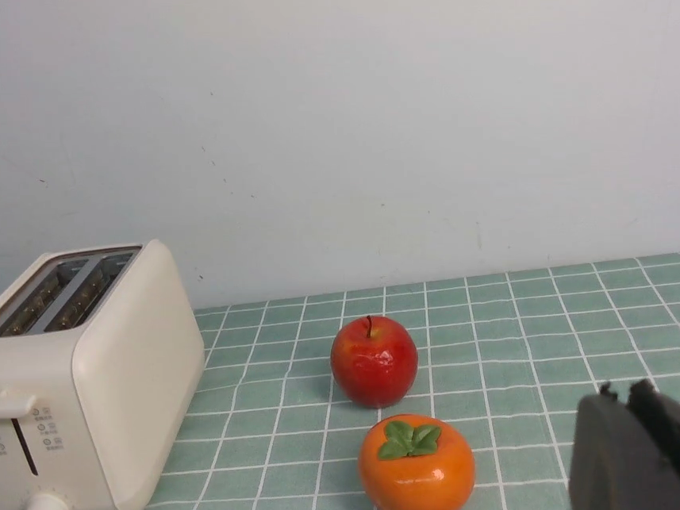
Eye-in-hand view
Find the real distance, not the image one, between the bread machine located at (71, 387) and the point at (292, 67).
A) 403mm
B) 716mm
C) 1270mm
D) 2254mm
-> A) 403mm
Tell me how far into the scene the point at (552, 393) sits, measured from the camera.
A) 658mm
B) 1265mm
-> A) 658mm
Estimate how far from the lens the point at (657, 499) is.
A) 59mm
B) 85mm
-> B) 85mm
